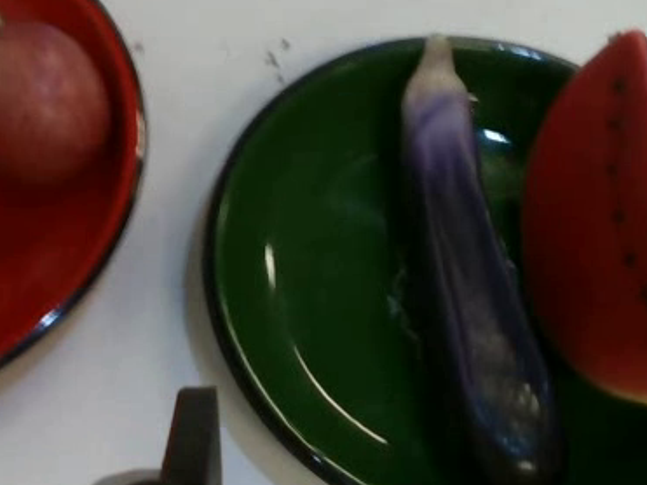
Input: At what distance from the camera does the purple eggplant at pixel 475,285 appear?
Output: approx. 0.422 metres
Input: Give me the depth of the dark red round fruit at pixel 34,100.
Output: approx. 0.408 metres
Input: Depth of the watermelon slice at pixel 619,232 from the viewer?
Output: approx. 0.408 metres
